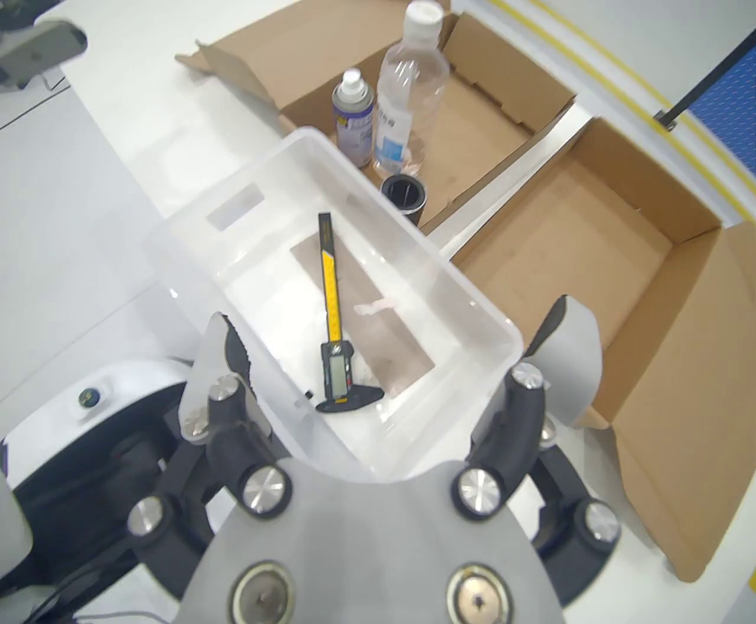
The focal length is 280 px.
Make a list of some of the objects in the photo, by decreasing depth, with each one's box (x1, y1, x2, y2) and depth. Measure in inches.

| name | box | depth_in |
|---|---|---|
| brown cardboard box | [177, 0, 574, 231] | 16.6 |
| translucent plastic bin | [147, 129, 523, 480] | 13.3 |
| black cylindrical container | [380, 174, 427, 226] | 12.2 |
| yellow black digital caliper | [316, 213, 384, 412] | 11.5 |
| spray can | [332, 69, 374, 167] | 11.3 |
| clear plastic bottle | [373, 0, 449, 178] | 9.6 |

